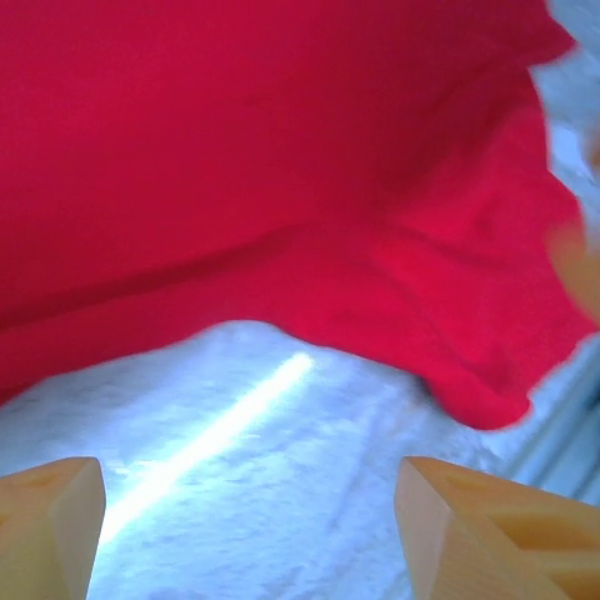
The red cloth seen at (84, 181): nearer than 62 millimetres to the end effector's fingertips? nope
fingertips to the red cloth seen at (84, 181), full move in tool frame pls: left: 51 millimetres, up: 40 millimetres, forward: 83 millimetres
